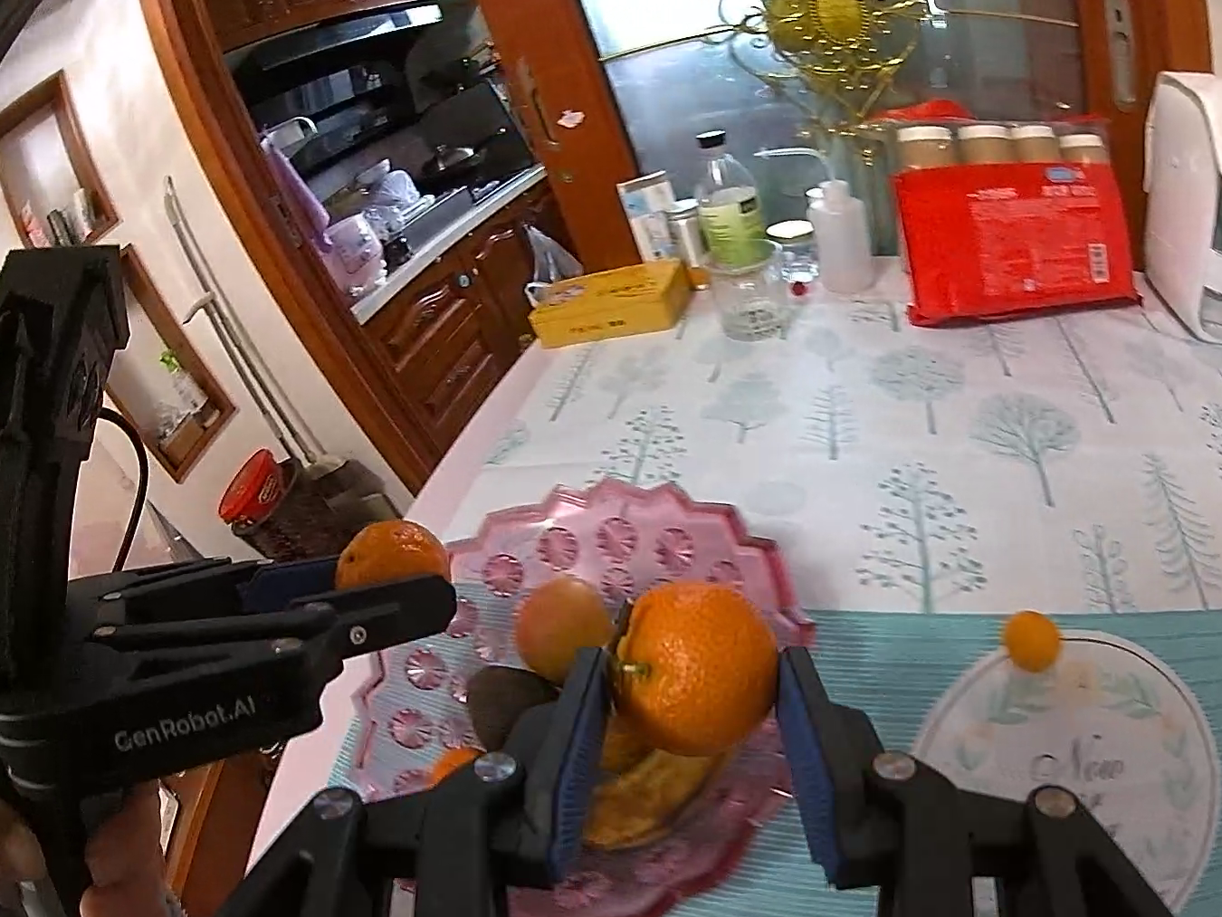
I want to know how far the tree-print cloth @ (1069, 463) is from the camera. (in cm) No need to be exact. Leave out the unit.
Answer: 35
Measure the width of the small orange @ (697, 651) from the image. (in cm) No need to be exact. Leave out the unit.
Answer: 3
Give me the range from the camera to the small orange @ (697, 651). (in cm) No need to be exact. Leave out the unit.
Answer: 11
